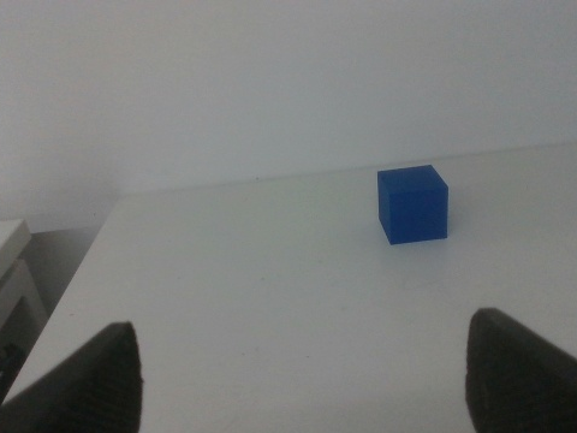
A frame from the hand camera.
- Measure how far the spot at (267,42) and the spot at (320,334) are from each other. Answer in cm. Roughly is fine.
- Approximately 34 cm.
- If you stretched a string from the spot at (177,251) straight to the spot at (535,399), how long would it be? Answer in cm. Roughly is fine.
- Approximately 47 cm.
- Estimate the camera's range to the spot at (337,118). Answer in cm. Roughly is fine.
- Approximately 63 cm.
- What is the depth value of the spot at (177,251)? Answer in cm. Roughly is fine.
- Approximately 54 cm.
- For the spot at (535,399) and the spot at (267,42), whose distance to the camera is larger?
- The spot at (267,42).
